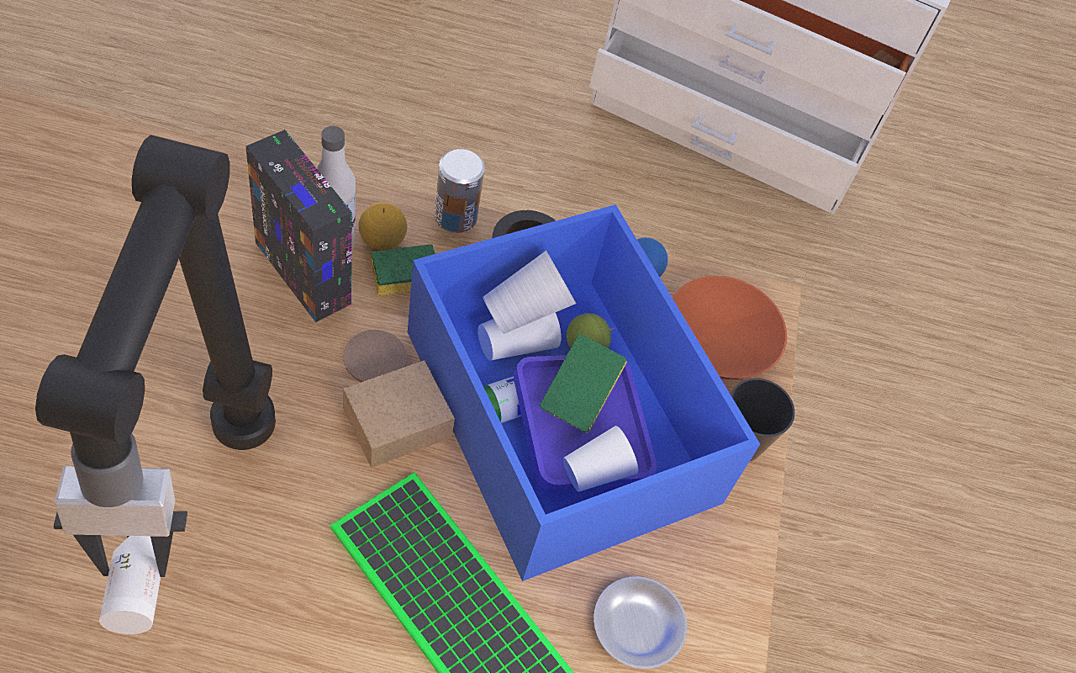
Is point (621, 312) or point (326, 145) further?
point (621, 312)

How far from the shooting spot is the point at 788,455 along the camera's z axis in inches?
94.90

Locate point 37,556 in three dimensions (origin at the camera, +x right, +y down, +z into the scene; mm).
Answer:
(-604, 265, 1408)

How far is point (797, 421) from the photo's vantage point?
8.067 feet

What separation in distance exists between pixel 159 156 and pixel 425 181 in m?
1.664

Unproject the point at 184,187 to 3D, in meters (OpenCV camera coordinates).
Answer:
(-0.312, -0.132, 1.030)

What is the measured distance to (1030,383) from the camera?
2.601 m

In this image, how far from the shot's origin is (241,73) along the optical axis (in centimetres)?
278.6

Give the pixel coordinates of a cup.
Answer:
(601, 461)

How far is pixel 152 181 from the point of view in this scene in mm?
1031

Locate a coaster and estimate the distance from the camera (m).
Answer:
(373, 354), 1.625 m

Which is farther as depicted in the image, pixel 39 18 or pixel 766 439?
pixel 39 18

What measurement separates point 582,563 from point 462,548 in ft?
0.513

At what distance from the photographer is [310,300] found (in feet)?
5.302

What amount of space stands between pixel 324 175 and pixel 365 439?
1.193 feet

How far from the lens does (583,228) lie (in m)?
1.612

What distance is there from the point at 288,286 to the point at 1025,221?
1.979 meters

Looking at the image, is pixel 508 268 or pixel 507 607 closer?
pixel 507 607

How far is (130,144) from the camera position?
1775 mm
